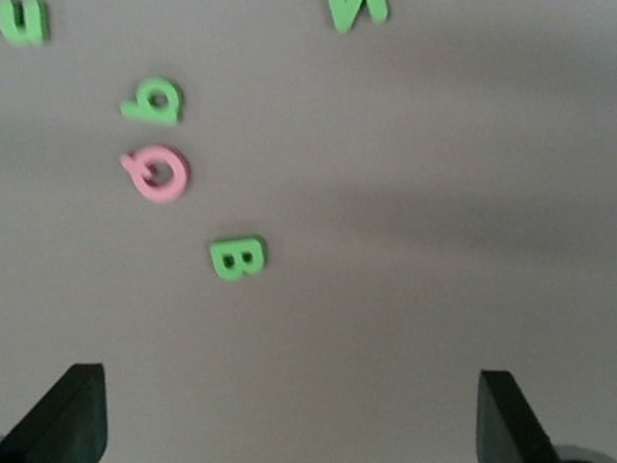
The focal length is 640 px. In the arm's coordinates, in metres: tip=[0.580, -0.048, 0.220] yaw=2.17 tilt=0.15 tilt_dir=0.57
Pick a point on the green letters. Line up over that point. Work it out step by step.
Green letters: pixel (156, 100)
Going straight down, the gripper lands at: (316, 177)
Error right in the image: about -0.091 m
Error up in the image: about 0.048 m
Image right, in the arm's axes = (cos(yaw), sin(yaw)) = (cos(2.17), sin(2.17)) = (-0.564, 0.826)
Image up, in the arm's axes = (-sin(yaw), cos(yaw)) = (-0.826, -0.564)
Move = error right * image right + error up * image up = -0.091 * (-0.564, 0.826) + 0.048 * (-0.826, -0.564) = (0.012, -0.102) m
New position = tip + move = (0.580, -0.048) + (0.012, -0.102) = (0.592, -0.150) m
Length of the move = sqrt(0.012^2 + (-0.102)^2) = 0.103 m
Lined up already (within 0.02 m)? 0.103 >= 0.02, so no
